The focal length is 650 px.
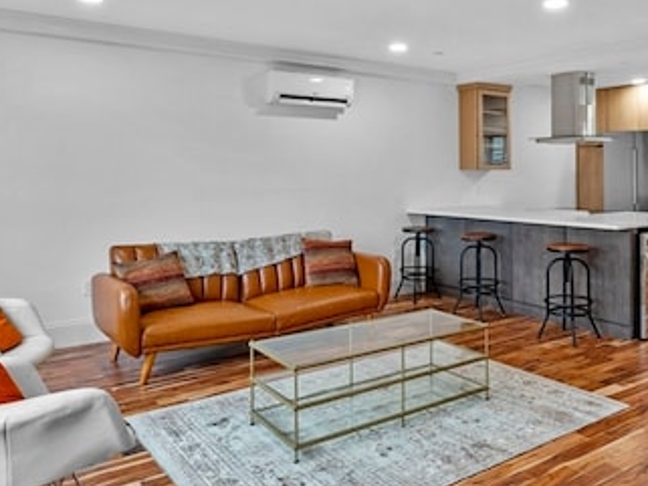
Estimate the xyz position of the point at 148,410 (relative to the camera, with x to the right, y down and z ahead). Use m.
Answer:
(-0.97, 0.94, 3.97)

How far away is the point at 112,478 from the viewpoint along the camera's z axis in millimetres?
3139

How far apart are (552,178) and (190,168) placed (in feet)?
15.4

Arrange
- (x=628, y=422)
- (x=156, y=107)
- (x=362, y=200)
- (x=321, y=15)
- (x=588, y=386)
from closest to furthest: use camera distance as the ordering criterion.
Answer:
(x=628, y=422) → (x=588, y=386) → (x=321, y=15) → (x=156, y=107) → (x=362, y=200)

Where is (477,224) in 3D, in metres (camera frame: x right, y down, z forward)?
(1.58, -0.19, 6.47)

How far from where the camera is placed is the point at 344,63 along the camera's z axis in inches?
249

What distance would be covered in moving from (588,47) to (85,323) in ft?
15.6

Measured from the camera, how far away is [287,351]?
358cm

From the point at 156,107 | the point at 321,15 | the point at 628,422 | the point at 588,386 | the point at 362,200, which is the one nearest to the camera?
the point at 628,422

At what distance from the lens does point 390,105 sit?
677cm

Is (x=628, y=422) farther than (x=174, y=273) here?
No

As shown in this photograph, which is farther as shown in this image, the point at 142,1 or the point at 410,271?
the point at 410,271

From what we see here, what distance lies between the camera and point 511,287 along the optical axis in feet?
19.9

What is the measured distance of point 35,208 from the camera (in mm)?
5185

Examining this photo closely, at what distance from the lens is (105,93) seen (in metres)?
5.34

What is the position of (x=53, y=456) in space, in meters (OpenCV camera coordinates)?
(-0.80, 0.64, 2.17)

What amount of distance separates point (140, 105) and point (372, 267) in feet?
7.51

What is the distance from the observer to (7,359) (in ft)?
9.59

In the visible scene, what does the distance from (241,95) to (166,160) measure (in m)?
0.89

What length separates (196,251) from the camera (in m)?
5.34

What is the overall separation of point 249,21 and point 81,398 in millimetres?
3436

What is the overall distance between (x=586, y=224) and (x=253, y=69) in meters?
3.24

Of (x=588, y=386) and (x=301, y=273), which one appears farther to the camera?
(x=301, y=273)
